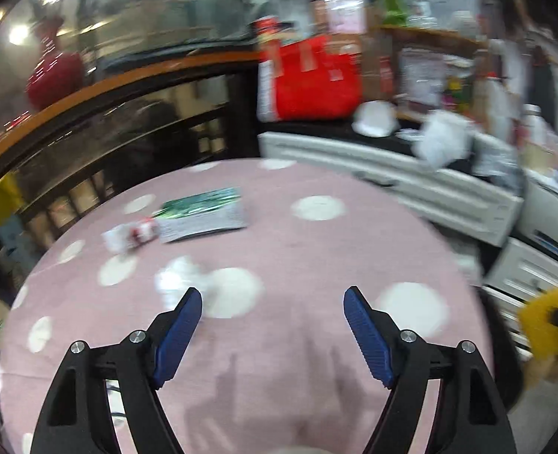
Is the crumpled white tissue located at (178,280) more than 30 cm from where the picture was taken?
no
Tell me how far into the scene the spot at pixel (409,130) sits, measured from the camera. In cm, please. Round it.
roughly 49 cm
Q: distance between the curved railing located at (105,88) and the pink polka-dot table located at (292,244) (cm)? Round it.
roughly 49 cm
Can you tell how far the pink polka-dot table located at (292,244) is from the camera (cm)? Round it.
roughly 27 cm
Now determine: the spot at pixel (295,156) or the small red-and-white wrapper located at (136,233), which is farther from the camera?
the spot at pixel (295,156)
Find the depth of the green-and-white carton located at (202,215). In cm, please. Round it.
roughly 28 cm
